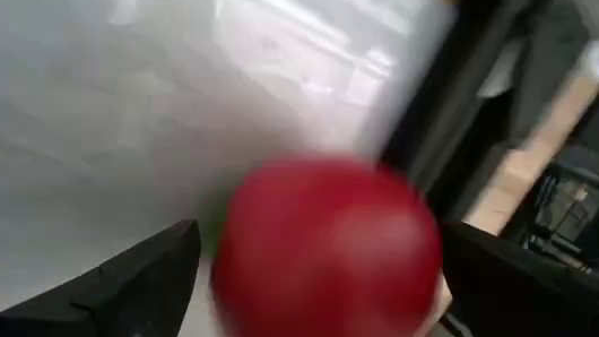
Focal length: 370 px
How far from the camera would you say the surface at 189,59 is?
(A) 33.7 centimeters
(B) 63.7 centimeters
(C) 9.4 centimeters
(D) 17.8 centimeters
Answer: (C)
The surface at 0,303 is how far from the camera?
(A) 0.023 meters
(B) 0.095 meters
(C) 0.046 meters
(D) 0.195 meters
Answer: (B)
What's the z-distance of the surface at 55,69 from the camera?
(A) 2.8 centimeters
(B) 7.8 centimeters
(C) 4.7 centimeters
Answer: (B)
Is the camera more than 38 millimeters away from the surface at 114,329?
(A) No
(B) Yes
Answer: (B)
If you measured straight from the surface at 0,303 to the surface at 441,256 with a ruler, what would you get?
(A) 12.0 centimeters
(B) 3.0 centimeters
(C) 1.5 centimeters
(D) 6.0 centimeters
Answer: (A)
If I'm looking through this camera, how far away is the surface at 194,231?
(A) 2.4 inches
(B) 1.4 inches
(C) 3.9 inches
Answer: (C)
